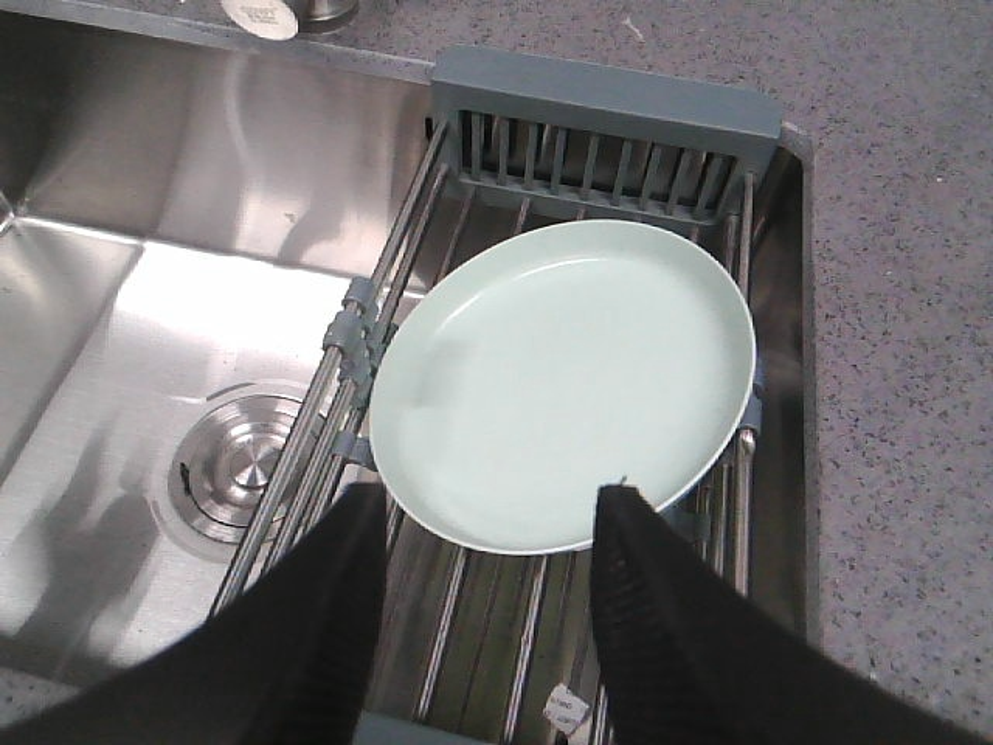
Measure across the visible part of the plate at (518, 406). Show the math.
Physical size ≈ 17.4 cm
Edge pixels: (381, 475), (741, 295)
Size in the image = √((741 − 381)² + (475 − 295)²) = 402 px
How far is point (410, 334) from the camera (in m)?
0.385
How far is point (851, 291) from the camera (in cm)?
35.0
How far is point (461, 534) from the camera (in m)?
0.316
